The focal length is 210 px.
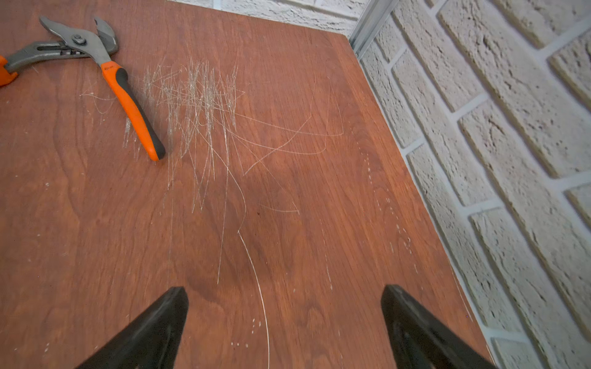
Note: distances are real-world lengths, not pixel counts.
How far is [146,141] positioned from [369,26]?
438 millimetres

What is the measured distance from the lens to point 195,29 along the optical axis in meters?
0.28

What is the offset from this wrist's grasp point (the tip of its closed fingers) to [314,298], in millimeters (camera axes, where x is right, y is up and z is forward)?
(25, -52, 101)

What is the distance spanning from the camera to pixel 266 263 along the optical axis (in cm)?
19.4

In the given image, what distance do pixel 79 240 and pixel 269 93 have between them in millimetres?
237

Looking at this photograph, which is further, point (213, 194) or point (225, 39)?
point (225, 39)

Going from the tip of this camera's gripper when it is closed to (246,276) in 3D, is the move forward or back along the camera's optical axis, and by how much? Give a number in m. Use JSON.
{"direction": "forward", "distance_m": 0.088}

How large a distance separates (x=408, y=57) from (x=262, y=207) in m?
0.36

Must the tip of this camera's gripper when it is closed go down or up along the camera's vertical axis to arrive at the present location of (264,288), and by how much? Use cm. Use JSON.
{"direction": "down", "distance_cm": 3.8}

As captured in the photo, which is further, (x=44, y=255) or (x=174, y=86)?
(x=174, y=86)

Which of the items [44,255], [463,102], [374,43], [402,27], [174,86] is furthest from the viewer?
[374,43]

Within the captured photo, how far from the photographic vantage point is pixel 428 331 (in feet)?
0.21

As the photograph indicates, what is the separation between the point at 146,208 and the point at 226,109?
13.2 centimetres

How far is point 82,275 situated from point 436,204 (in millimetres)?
420

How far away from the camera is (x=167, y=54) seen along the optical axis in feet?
0.82

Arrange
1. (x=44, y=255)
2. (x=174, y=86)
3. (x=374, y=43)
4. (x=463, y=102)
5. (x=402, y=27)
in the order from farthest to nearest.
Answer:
(x=374, y=43)
(x=402, y=27)
(x=463, y=102)
(x=174, y=86)
(x=44, y=255)

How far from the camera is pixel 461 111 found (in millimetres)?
292

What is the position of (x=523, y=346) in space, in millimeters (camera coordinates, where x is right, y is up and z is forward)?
(280, -182, 245)

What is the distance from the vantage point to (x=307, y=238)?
0.22 metres

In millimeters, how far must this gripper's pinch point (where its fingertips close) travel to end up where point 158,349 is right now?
52

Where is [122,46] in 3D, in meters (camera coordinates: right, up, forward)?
(-0.187, 0.143, 0.233)

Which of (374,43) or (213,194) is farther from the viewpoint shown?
(374,43)

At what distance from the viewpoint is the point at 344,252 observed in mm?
225

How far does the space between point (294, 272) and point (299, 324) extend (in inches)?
1.59

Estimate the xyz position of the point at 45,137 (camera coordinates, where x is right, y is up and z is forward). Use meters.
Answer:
(-0.203, 0.035, 0.173)

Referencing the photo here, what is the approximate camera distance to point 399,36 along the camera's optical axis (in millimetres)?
372

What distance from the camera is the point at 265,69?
296mm
